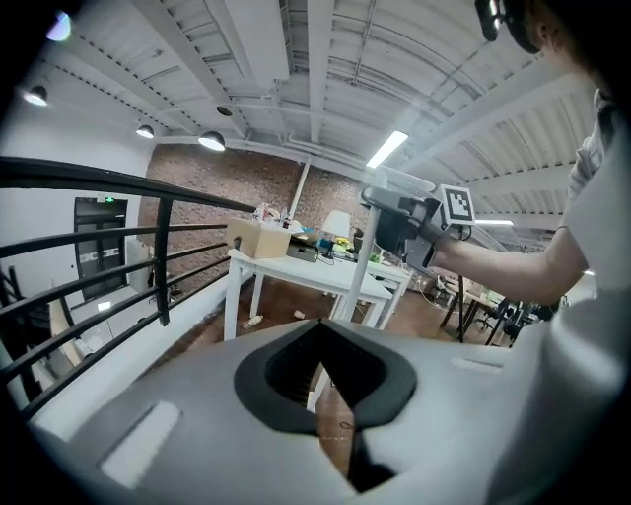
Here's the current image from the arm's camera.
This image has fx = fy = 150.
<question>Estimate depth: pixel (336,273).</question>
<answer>Somewhere near 2.6 feet.</answer>
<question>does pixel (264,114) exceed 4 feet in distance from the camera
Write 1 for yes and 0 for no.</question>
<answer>1</answer>
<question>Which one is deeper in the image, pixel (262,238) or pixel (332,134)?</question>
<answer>Pixel (332,134) is the farther one.</answer>
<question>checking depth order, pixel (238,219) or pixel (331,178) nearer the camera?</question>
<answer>Pixel (238,219) sits closer.</answer>
